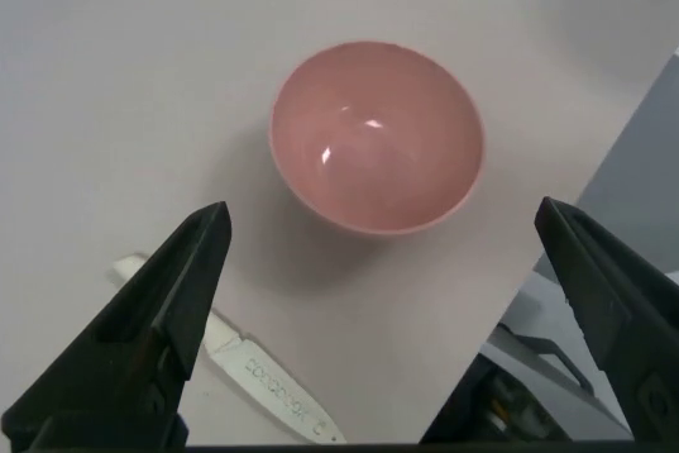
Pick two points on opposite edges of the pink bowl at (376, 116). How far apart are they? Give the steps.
Actual size ≈ 13.2 cm
Edges: (376, 42), (376, 233)
Apparent size = 233 - 42 = 191 px
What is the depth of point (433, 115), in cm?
29.8
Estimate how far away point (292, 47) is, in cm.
32.7
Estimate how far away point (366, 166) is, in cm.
30.9
